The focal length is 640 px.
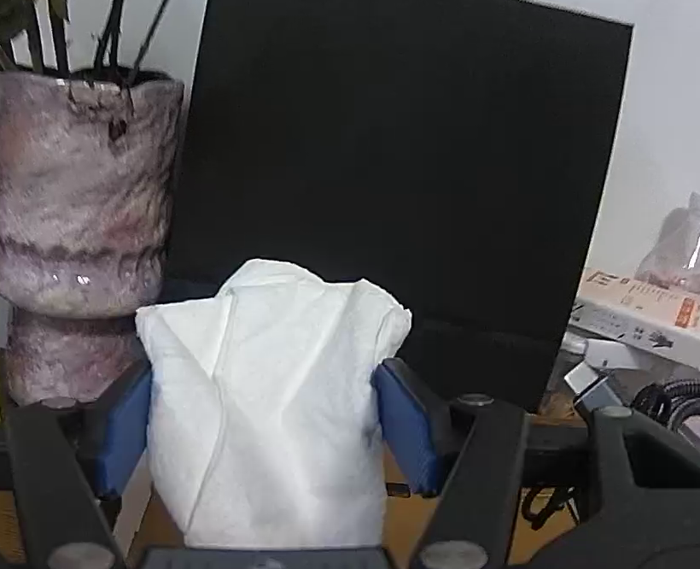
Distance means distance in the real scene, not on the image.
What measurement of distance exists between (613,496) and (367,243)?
308 millimetres

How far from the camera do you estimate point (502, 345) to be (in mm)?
400

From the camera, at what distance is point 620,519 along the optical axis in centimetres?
6.8

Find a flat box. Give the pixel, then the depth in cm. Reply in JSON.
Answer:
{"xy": [657, 323], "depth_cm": 39.5}

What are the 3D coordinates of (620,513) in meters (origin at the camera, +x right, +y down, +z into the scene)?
(0.033, 0.028, 0.069)

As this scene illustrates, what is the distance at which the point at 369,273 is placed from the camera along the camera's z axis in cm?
38.5

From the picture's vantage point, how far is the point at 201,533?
0.406 ft

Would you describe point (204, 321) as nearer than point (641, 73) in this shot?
Yes

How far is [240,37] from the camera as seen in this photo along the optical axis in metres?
0.34

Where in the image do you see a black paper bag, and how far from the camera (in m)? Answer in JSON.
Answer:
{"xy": [401, 178], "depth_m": 0.366}

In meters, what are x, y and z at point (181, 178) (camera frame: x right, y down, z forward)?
(-0.098, -0.061, 0.360)

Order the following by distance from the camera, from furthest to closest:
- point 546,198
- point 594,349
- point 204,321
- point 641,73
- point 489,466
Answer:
1. point 641,73
2. point 594,349
3. point 546,198
4. point 204,321
5. point 489,466

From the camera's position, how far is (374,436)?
0.469 ft

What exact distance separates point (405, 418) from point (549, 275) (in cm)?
28.1

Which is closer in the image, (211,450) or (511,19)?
(211,450)

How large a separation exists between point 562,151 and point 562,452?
0.29m

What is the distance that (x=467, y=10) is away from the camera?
33.6cm

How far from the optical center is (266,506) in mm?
126

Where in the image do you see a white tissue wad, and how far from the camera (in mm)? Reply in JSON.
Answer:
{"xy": [269, 408], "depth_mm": 136}

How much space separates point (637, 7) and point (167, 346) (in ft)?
1.54
